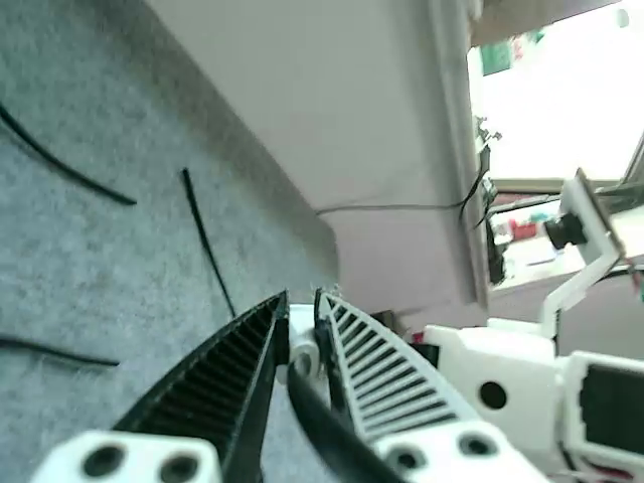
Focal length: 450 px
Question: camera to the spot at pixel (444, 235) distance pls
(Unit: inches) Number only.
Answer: 33.5

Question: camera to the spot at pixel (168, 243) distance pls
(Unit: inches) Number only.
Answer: 12.6

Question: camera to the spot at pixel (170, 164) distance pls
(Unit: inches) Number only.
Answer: 14.0

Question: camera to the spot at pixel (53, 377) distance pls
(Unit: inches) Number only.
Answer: 8.0

